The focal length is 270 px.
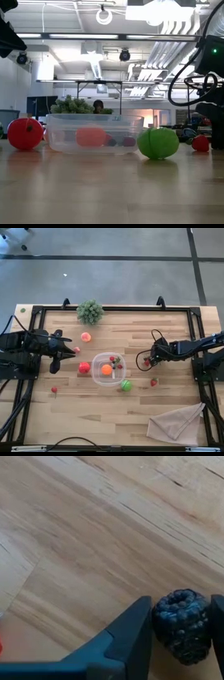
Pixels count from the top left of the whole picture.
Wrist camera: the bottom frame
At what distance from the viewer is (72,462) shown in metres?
0.12

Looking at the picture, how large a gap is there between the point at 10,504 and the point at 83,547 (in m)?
0.04

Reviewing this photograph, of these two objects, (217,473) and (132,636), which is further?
(217,473)

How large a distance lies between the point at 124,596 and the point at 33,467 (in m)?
0.07

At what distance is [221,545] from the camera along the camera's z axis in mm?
108

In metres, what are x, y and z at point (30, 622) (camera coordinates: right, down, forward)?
(-0.032, 0.022, 0.116)

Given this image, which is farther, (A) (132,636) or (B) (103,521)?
(B) (103,521)

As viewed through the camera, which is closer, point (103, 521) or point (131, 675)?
point (131, 675)

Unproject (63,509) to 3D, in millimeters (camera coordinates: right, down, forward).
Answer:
(-20, -25, 120)

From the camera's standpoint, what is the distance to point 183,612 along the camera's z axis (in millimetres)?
90

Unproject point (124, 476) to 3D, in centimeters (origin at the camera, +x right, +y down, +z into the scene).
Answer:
(0.6, -4.1, 11.8)

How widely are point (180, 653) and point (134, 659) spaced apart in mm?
29

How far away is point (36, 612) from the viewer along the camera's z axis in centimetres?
11.7

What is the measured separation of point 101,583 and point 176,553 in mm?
34

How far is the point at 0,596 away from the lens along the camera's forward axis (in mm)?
120

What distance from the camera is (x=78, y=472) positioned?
0.397 ft

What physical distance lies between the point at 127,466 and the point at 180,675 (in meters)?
0.09

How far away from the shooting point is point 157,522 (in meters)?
0.11

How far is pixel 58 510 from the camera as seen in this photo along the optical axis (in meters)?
0.12

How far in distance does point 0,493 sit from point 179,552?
0.08 m

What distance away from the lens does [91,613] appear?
0.371 feet
